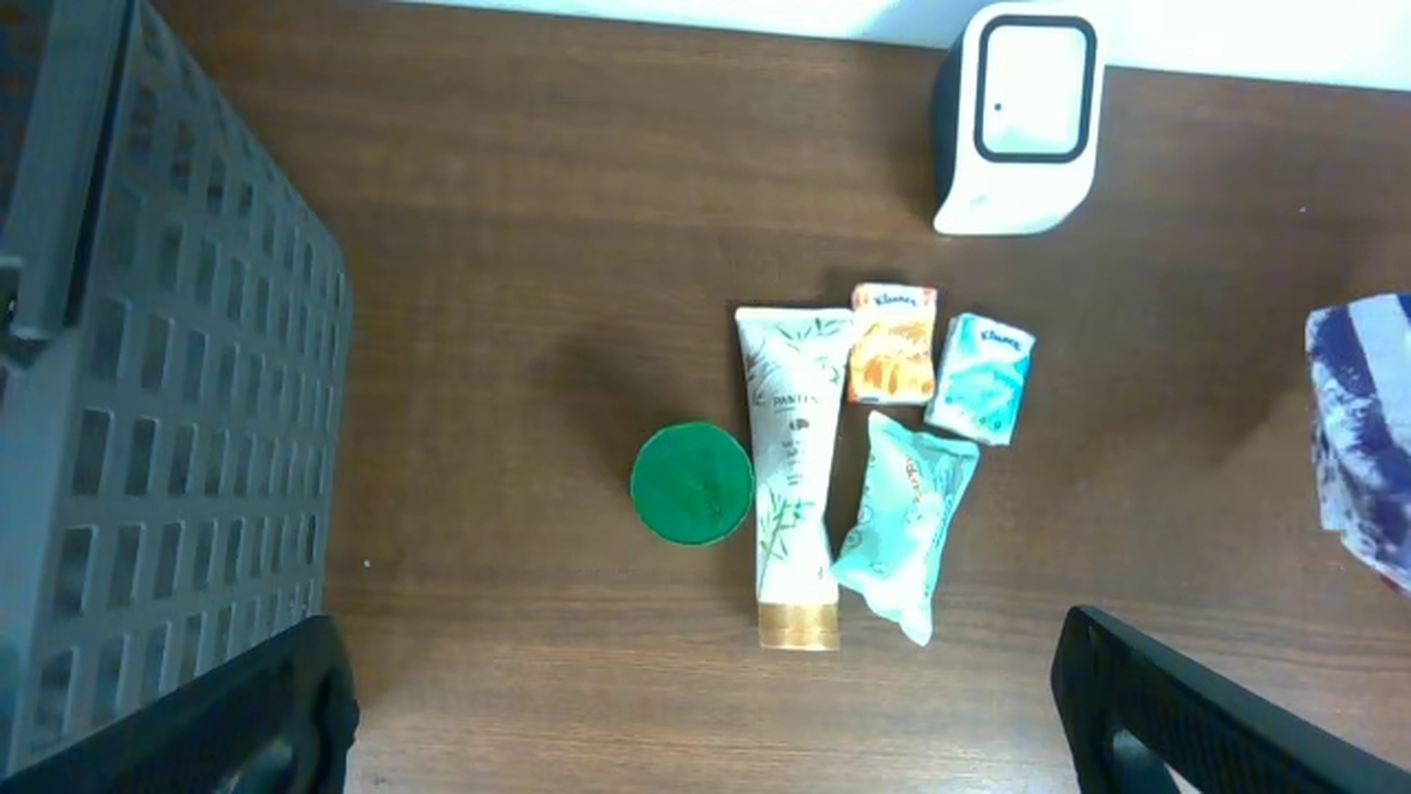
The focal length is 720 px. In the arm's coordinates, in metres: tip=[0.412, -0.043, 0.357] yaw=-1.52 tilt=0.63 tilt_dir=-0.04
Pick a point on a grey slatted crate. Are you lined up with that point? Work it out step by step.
Grey slatted crate: pixel (153, 398)
Going straight down, the gripper lands at: (669, 551)
Error right in the image: about -0.189 m
Error up in the image: about 0.059 m
Image right, in the arm's axes = (cos(yaw), sin(yaw)) = (cos(-1.52), sin(-1.52)) = (0.051, -0.999)
Image up, in the arm's axes = (-sin(yaw), cos(yaw)) = (0.999, 0.051)
Move = error right * image right + error up * image up = -0.189 * (0.051, -0.999) + 0.059 * (0.999, 0.051) = (0.049, 0.192) m
New position = tip + move = (0.412, -0.043) + (0.049, 0.192) = (0.461, 0.149) m
Distance to move = sqrt(0.049^2 + 0.192^2) = 0.198 m
Lined up (within 0.02 m)? 0.198 >= 0.02, so no
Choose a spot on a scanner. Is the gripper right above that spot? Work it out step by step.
Scanner: pixel (1015, 115)
Going straight down, the gripper lands at: (669, 551)
Error right in the image: about 0.205 m
Error up in the image: about 0.265 m
Image right, in the arm's axes = (cos(yaw), sin(yaw)) = (cos(-1.52), sin(-1.52)) = (0.051, -0.999)
Image up, in the arm's axes = (-sin(yaw), cos(yaw)) = (0.999, 0.051)
Move = error right * image right + error up * image up = 0.205 * (0.051, -0.999) + 0.265 * (0.999, 0.051) = (0.275, -0.191) m
New position = tip + move = (0.412, -0.043) + (0.275, -0.191) = (0.687, -0.234) m
Distance to move = sqrt(0.275^2 + (-0.191)^2) = 0.335 m
Lined up (within 0.02 m)? 0.335 >= 0.02, so no
